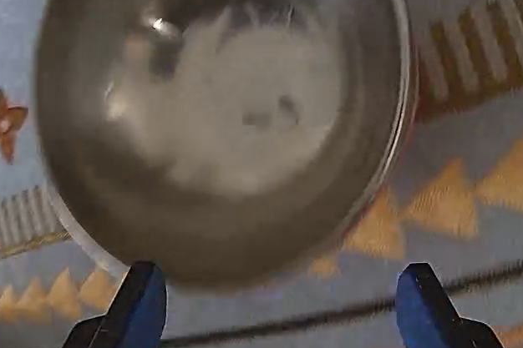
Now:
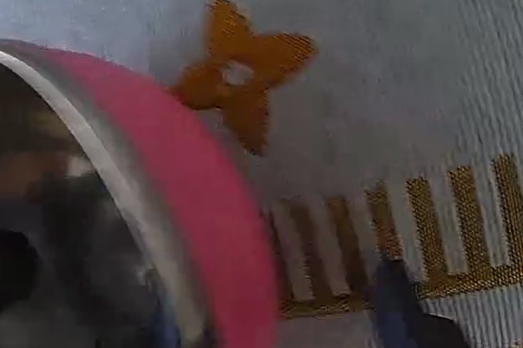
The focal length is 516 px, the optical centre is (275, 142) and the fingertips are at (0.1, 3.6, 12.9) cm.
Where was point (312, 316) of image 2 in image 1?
[431, 117]
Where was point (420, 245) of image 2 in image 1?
[500, 50]
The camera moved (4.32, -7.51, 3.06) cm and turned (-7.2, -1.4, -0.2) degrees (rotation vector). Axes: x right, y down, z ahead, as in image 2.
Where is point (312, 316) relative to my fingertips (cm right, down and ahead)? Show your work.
In image 1: (431, 117)
Lens distortion: small
Corrected for the turn = (431, 117) rotated by (7.2, 1.4, 0.2) degrees = (447, 51)
Disparity in y = 51 − 316 = -265 px
Pixels from centre = 51 − 142 = -91 px
Depth = (focal length × move down − pixels from centre × move ahead) / disparity = (516 × (-7.51) − (-91) × 3.06) / (-265) = (-3875.16 − (-278.46)) / (-265) = -3596.7 / (-265) = 13.6 cm
Right of the camera ≈ 1.0 cm
Down from the camera ≈ 4.8 cm
Offset = (right, down, depth) − fingertips = (1.0, 4.8, 13.6) − (0.1, 3.6, 12.9) = (0.9, 1.2, 0.7) cm
Would the fingertips close on that exact spot? maybe
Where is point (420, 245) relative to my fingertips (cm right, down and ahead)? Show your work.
In image 1: (500, 50)
Lens distortion: significant, but it mostly cancels in the depth
Corrected for the turn = (500, 50) rotated by (7.2, 1.4, 0.2) degrees = (523, -19)
Disparity in y = -19 − 245 = -264 px
Pixels from centre = -19 − 142 = -161 px
Depth = (focal length × move down − pixels from centre × move ahead) / disparity = (516 × (-7.51) − (-161) × 3.06) / (-264) = (-3875.16 − (-492.66)) / (-264) = -3382.5 / (-264) = 12.8 cm
Right of the camera ≈ 3.8 cm
Down from the camera ≈ 2.7 cm
Offset = (right, down, depth) − fingertips = (3.8, 2.7, 12.8) − (0.1, 3.6, 12.9) = (3.7, -0.9, -0.1) cm
Would the fingertips close on that exact spot? maybe
